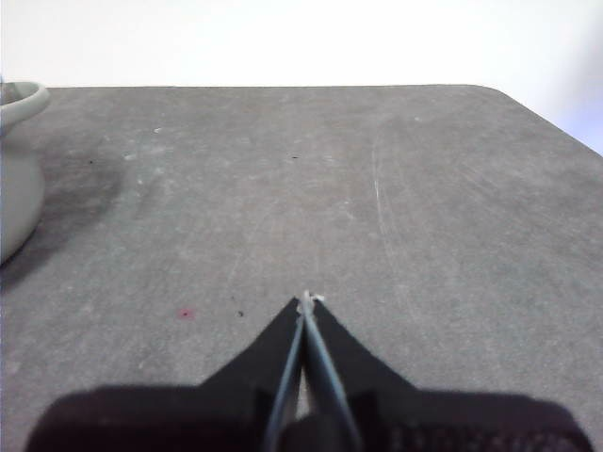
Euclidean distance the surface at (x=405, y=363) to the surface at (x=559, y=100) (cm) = 73.3
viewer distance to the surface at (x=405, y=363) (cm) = 25.7
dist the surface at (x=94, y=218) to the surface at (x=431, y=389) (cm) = 30.7
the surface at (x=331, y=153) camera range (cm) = 50.4
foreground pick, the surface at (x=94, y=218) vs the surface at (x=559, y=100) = surface at (x=94, y=218)
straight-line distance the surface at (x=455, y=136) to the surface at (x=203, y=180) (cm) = 33.3
